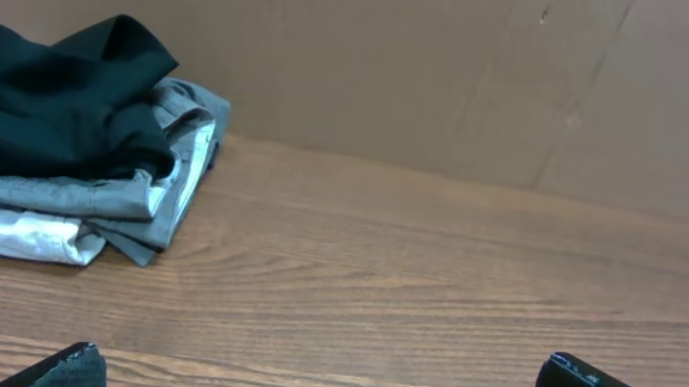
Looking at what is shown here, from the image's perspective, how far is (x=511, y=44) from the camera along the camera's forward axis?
56.8 centimetres

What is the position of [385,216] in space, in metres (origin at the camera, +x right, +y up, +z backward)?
(0.045, -0.025, -0.504)

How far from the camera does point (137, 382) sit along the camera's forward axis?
26.1cm

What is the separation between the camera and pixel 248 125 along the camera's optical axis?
1.965 ft

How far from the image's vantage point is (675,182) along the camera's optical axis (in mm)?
691

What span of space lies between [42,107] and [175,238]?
14.4cm

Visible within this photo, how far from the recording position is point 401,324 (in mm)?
360

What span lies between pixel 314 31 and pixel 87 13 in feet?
0.856

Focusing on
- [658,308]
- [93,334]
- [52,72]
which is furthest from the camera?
[658,308]

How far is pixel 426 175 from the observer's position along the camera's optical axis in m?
0.628

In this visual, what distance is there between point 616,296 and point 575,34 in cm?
31.2

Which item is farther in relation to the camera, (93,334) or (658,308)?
(658,308)

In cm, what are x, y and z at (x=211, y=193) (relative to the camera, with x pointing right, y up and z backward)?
(-13.5, 0.0, -46.0)

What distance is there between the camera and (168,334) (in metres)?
0.297

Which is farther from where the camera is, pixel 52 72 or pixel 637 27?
pixel 637 27

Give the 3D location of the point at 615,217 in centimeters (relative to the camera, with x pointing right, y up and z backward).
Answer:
(38.0, -3.4, -65.4)

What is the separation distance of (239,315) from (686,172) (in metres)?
0.688

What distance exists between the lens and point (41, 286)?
304 mm

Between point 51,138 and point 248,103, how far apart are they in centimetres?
28.5

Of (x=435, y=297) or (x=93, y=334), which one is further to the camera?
(x=435, y=297)

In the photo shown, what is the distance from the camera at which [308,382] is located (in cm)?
29.1

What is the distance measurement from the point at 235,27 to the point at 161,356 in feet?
1.283

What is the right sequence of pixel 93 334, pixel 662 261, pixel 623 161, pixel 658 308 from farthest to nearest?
pixel 623 161 > pixel 662 261 > pixel 658 308 > pixel 93 334
